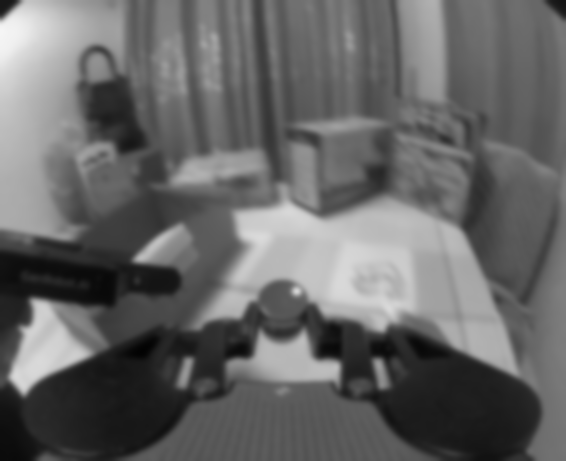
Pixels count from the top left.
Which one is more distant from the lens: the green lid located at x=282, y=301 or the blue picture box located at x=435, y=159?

the blue picture box

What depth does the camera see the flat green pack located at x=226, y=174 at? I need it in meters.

about 0.644 metres

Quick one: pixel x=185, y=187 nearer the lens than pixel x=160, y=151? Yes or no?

yes

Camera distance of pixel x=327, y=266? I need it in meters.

about 0.477 metres

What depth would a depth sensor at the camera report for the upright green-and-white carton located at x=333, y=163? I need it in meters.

about 0.562 metres

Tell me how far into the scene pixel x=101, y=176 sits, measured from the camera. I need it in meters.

about 1.136 metres

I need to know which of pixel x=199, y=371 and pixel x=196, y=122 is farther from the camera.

pixel x=196, y=122

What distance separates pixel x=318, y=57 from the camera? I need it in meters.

about 1.194 metres

